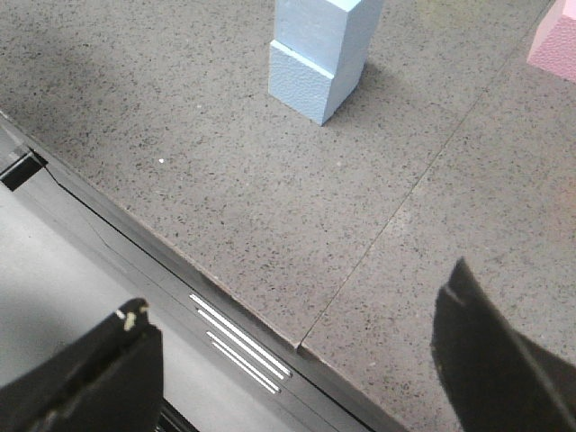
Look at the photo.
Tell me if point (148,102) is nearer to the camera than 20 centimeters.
no
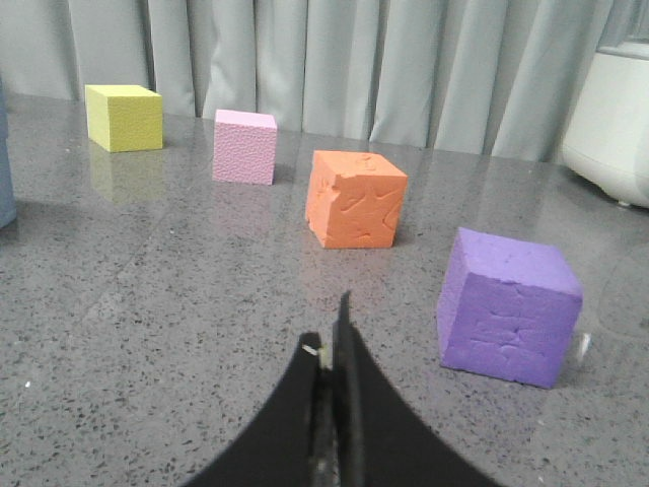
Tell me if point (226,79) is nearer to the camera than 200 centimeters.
yes
